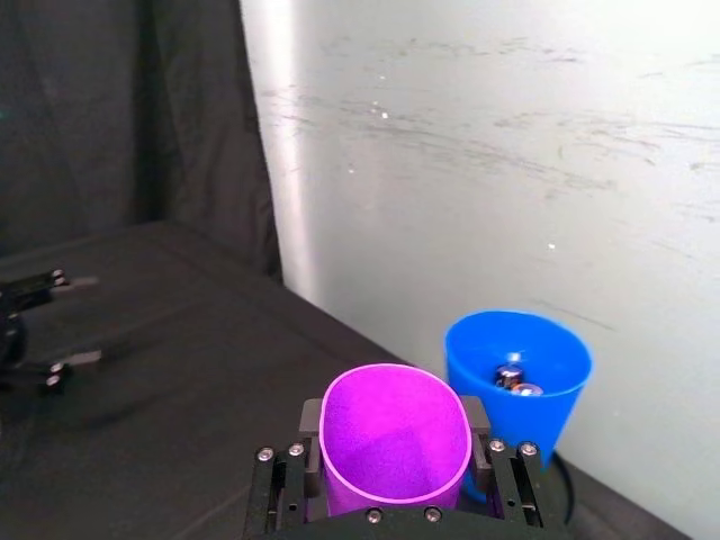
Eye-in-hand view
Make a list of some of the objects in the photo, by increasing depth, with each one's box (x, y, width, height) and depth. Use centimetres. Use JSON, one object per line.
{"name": "battery", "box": [511, 382, 32, 14], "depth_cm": 21.1}
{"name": "blue cup", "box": [446, 310, 146, 156], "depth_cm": 21.3}
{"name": "battery", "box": [495, 363, 28, 26], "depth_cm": 21.8}

